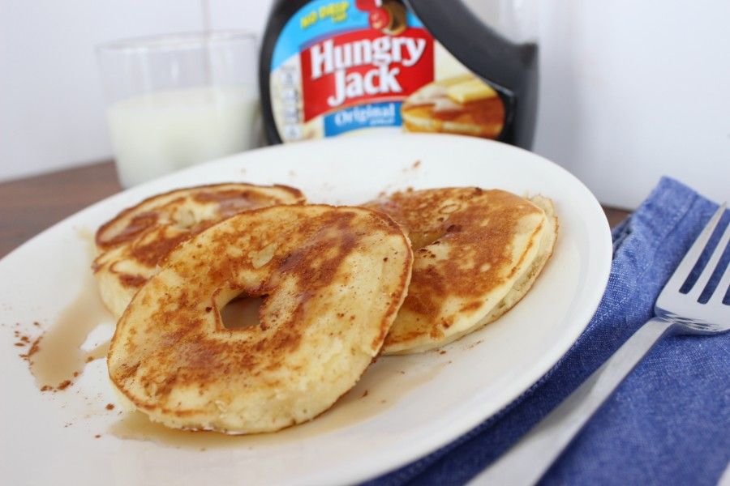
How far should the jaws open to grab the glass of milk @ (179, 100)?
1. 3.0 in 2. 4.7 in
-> 1. 3.0 in
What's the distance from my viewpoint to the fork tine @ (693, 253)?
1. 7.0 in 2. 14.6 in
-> 2. 14.6 in
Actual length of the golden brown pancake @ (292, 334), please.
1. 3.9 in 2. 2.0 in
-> 1. 3.9 in
